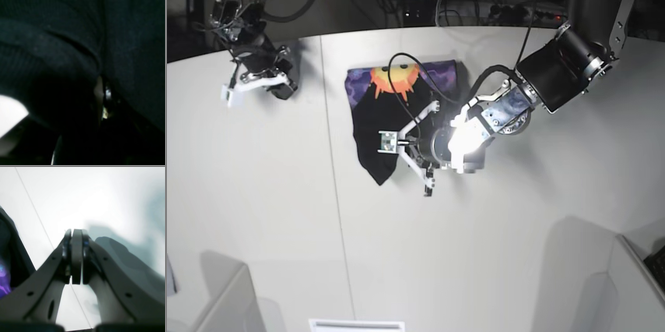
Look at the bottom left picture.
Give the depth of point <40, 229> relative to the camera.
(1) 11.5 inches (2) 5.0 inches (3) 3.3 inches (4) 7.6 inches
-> 4
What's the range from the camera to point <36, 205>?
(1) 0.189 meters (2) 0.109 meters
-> 1
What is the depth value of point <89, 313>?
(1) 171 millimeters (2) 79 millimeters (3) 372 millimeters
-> 1
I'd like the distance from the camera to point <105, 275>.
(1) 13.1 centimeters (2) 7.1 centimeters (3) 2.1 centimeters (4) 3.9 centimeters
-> 2
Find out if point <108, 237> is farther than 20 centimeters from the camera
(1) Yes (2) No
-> 2
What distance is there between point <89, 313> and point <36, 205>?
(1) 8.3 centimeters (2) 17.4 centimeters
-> 2
